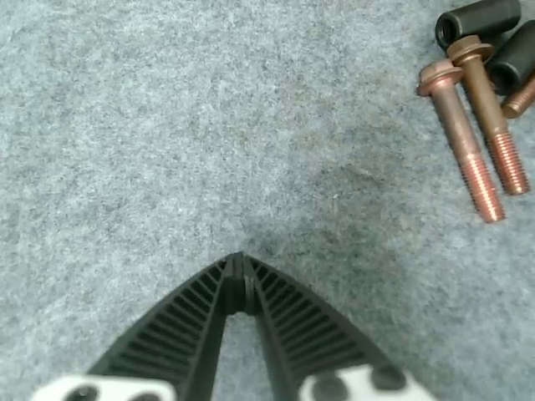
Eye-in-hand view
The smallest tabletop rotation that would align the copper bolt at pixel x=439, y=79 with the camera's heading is 9°.
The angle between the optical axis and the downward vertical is 17°.
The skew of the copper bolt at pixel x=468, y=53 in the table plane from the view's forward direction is 15°.
